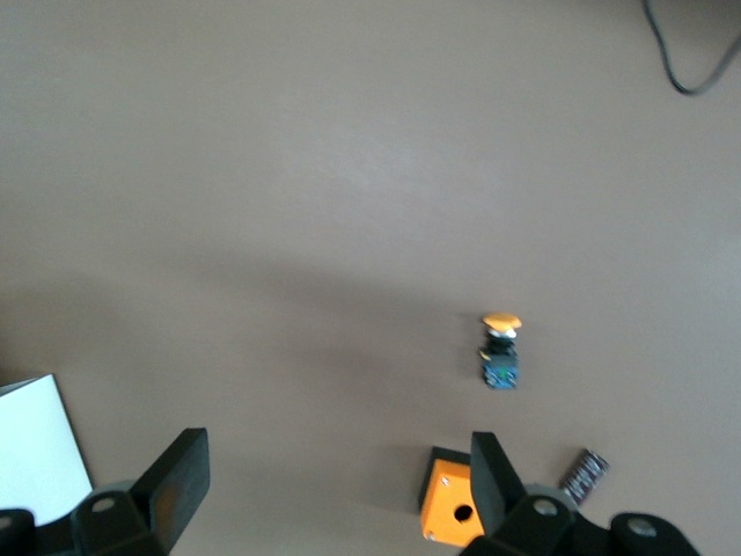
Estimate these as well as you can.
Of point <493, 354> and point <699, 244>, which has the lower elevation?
point <699, 244>
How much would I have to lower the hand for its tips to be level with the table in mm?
350 millimeters
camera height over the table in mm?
504 millimeters
